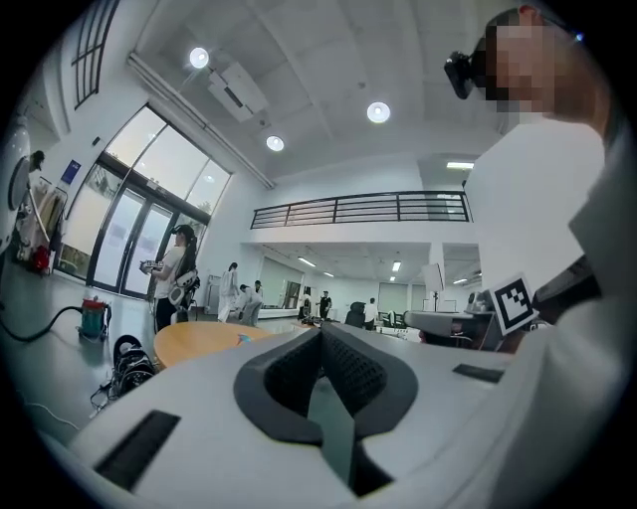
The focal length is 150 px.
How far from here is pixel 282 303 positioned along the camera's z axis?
248.23 inches

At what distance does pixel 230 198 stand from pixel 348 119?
399.7 cm

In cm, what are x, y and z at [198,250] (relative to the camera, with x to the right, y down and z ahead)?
(-318.2, -7.5, 336.3)

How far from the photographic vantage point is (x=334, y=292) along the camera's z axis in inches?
245.51

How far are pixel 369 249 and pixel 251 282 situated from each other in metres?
3.864

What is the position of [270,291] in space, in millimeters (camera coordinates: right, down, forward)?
(-1902, 1527, 5627)

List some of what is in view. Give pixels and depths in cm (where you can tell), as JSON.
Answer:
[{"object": "table", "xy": [194, 343], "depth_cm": 61.1}, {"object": "bottle", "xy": [241, 339]}]

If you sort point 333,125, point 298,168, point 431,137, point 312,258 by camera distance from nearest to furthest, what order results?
point 431,137, point 333,125, point 298,168, point 312,258

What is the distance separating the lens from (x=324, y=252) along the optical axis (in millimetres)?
4545

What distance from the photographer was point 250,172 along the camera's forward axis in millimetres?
4363

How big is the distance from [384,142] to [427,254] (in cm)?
317.4

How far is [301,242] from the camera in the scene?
340.2 centimetres

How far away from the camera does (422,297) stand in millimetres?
5616

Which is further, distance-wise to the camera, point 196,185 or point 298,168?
point 298,168

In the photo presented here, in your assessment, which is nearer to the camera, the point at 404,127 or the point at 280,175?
the point at 404,127

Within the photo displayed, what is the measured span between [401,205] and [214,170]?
5031 mm

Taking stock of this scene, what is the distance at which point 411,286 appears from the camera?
592.8cm

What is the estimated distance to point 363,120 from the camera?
10.340 ft
